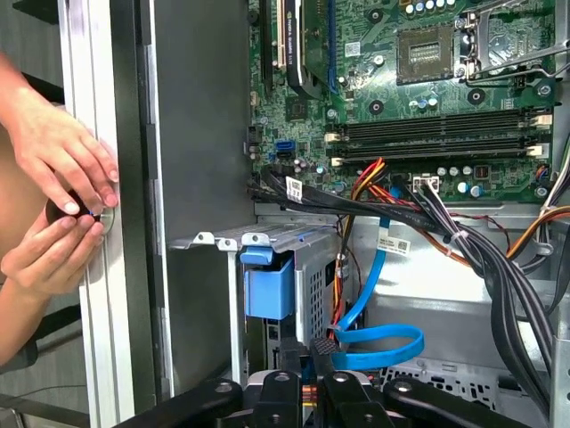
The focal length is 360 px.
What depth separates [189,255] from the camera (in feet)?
0.793

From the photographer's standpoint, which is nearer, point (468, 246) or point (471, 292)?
point (468, 246)

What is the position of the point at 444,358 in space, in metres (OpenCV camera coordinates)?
(0.142, 0.123, 0.308)

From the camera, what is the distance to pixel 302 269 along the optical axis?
20.5cm

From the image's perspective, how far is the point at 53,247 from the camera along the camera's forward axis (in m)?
0.408

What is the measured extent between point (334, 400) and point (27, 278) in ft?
1.471

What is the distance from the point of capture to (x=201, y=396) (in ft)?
0.333

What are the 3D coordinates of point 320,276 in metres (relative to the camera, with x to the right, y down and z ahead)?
(0.025, 0.039, 0.234)

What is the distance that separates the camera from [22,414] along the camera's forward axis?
2.413 ft

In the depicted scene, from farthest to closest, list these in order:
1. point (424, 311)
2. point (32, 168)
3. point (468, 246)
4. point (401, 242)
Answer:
point (32, 168) → point (424, 311) → point (401, 242) → point (468, 246)

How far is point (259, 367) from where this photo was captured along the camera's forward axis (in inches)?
8.08

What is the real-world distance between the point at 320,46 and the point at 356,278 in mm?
193

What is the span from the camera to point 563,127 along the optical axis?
25.2 cm

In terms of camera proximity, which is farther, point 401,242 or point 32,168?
point 32,168

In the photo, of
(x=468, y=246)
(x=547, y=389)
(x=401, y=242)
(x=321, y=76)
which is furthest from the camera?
(x=321, y=76)

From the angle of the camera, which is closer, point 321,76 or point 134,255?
point 134,255

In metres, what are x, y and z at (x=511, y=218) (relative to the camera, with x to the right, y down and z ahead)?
(0.175, 0.001, 0.268)

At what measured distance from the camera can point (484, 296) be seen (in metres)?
0.291

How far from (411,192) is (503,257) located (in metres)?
0.069

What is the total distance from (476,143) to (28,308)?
0.600 m

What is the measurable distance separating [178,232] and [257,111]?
0.165 meters

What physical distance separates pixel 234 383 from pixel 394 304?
0.241m

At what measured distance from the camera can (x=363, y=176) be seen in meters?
0.241
